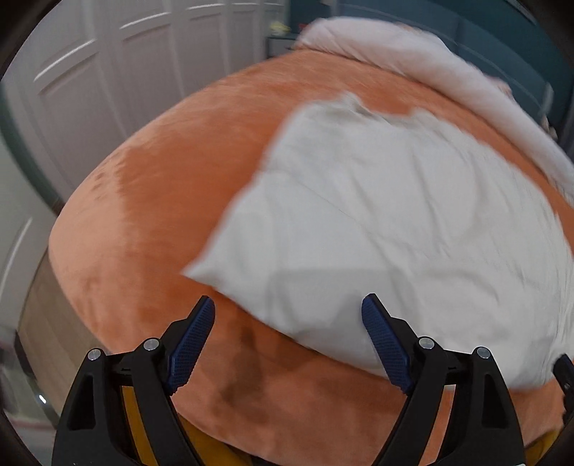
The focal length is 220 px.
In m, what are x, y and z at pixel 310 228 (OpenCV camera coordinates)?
(0.015, -0.009, 0.153)

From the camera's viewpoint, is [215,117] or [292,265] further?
[215,117]

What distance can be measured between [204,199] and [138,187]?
0.098 m

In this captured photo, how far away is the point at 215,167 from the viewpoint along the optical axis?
0.236 meters

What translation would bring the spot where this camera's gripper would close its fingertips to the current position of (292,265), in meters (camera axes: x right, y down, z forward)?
(0.002, -0.020, 0.008)

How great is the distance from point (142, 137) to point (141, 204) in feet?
0.561

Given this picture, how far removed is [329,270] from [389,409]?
0.119 m

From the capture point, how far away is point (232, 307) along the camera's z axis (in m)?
0.155

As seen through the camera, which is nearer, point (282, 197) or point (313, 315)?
point (313, 315)

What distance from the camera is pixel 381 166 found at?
188 mm

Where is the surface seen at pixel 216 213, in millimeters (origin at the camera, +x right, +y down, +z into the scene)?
(-68, -26, 201)

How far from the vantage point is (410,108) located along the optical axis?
39.7cm

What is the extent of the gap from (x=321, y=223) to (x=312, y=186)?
37 mm

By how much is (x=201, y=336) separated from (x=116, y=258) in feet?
0.499

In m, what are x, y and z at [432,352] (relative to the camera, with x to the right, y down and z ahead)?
(0.053, 0.041, 0.062)

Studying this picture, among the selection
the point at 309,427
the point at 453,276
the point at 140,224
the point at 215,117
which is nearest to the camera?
the point at 309,427

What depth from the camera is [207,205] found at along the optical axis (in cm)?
20.5

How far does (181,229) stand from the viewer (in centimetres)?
18.9

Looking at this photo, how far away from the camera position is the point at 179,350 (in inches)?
2.68

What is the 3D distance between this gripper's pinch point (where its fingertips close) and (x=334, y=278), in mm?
31

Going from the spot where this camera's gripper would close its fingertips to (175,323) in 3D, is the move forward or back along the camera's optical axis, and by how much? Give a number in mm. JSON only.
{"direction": "back", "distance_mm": 48}

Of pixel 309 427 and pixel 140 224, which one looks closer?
pixel 309 427

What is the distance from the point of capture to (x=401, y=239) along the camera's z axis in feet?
0.501

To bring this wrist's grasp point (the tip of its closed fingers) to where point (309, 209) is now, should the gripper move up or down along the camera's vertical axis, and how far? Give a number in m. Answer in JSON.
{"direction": "up", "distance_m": 0.058}

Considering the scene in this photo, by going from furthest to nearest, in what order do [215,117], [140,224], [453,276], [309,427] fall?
[215,117] > [140,224] > [453,276] > [309,427]

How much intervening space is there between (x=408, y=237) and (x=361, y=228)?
0.040 metres

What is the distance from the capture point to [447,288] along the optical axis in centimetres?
13.3
